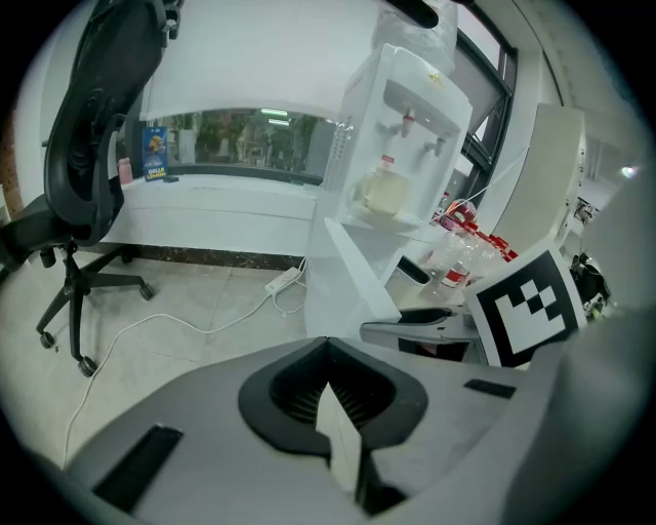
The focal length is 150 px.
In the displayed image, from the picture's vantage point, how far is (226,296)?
571mm

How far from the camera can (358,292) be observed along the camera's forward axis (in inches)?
8.10

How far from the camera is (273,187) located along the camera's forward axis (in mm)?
633

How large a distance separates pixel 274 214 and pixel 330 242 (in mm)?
412

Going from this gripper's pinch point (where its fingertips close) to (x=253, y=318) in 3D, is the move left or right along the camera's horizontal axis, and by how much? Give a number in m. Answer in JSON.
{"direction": "left", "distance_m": 0.282}

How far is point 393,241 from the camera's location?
1.675 feet

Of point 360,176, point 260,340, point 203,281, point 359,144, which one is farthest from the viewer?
point 203,281

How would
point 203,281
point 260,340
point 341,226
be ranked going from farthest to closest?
1. point 203,281
2. point 260,340
3. point 341,226

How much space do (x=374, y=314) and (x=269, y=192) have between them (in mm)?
582

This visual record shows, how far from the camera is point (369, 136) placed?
267 millimetres

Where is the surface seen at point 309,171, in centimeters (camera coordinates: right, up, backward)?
(-10.5, 53.7, -84.0)

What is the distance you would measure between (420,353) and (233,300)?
25.73 inches

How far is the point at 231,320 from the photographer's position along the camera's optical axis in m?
0.50

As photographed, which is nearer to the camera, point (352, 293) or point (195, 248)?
point (352, 293)

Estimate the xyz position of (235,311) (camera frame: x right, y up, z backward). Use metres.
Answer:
(-0.353, -0.189, -0.533)

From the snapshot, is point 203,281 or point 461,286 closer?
point 203,281

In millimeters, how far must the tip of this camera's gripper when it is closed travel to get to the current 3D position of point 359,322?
99

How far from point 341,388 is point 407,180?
1.184 feet

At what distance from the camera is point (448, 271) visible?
75.8 cm

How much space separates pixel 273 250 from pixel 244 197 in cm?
26.9

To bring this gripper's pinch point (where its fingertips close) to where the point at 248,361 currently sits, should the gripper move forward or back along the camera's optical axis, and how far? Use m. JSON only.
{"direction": "back", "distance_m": 0.039}

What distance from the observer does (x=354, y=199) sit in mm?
348

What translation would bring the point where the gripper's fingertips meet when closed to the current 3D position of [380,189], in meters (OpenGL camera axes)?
(0.108, 0.210, -0.195)

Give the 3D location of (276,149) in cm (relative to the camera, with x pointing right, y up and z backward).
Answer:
(-28.4, 63.7, -73.7)

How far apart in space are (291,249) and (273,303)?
260 mm

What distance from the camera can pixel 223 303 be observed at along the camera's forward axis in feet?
1.79

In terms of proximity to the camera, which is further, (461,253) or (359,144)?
(461,253)
